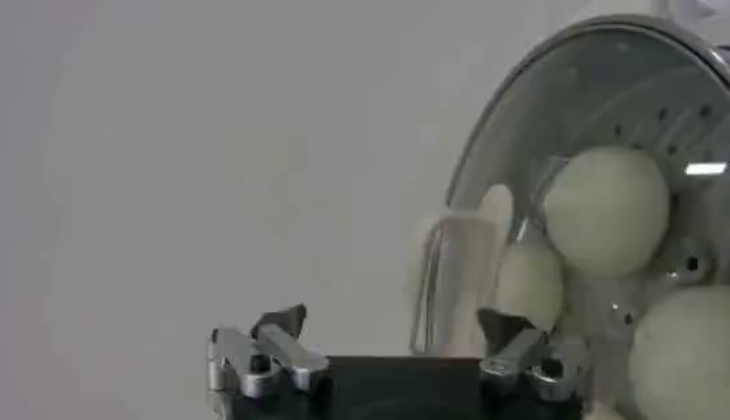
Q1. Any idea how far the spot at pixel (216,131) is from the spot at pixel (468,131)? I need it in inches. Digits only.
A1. 12.1

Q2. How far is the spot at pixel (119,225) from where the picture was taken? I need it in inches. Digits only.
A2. 20.5

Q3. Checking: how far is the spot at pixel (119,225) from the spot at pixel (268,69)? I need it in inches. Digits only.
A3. 9.9

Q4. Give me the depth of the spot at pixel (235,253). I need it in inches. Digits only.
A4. 21.4

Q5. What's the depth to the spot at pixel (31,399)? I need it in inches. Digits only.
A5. 20.9

